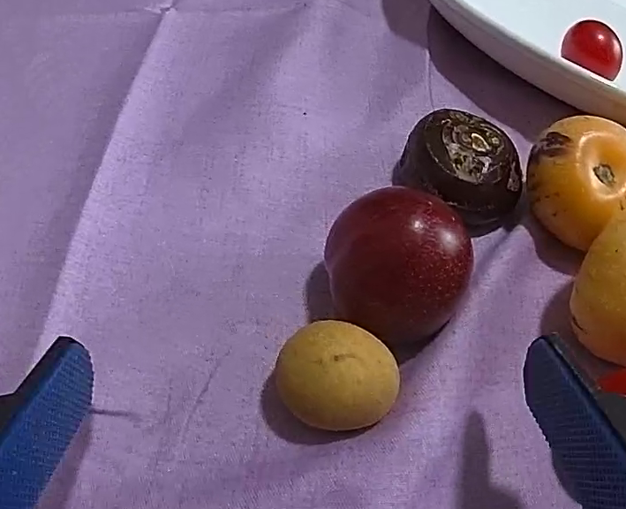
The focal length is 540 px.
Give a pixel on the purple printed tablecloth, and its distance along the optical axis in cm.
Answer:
[43, 134], 19.1 cm

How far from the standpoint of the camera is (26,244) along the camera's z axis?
0.16 meters

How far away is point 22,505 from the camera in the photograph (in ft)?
0.25

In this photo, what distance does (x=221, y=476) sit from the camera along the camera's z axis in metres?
0.12

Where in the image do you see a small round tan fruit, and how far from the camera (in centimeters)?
[339,375], 11.7 centimeters

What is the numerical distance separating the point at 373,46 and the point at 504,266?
128 mm

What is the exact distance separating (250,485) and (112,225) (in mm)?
92

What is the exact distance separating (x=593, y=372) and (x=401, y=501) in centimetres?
7.0

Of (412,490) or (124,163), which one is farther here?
(124,163)

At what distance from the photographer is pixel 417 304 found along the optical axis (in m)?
0.13

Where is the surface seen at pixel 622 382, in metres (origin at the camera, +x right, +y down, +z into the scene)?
(0.076, 0.034, 0.118)

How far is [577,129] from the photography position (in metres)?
0.16

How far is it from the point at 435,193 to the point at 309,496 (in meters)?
0.10

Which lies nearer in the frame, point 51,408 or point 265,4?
point 51,408

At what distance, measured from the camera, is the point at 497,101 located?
220mm

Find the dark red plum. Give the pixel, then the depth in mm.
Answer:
(401, 262), 126 mm

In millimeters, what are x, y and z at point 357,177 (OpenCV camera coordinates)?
(15, -26, 186)

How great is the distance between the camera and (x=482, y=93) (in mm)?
222

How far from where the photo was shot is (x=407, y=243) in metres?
0.13

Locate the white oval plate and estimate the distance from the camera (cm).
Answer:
[502, 2], 26.8 cm

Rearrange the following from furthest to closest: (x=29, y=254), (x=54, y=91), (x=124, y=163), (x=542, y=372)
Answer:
(x=54, y=91) > (x=124, y=163) > (x=29, y=254) > (x=542, y=372)
